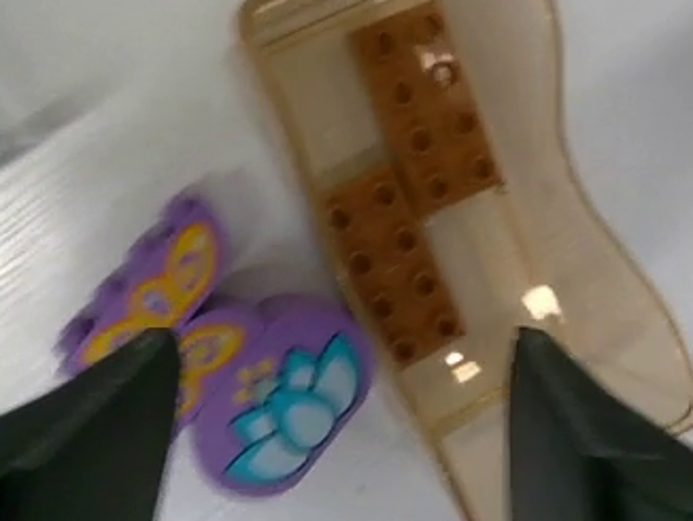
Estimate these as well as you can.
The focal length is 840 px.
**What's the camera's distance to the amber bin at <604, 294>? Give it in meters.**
I'd estimate 0.267 meters.

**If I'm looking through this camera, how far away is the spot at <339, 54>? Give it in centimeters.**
I'd say 26.7 centimeters.

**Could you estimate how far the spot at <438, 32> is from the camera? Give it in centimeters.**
Maybe 26.2 centimeters.

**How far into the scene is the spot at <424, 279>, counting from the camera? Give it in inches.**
10.6 inches.

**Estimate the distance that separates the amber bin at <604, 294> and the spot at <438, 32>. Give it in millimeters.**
Around 98 millimeters, point to point.

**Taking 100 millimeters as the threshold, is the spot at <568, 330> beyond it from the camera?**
Yes.

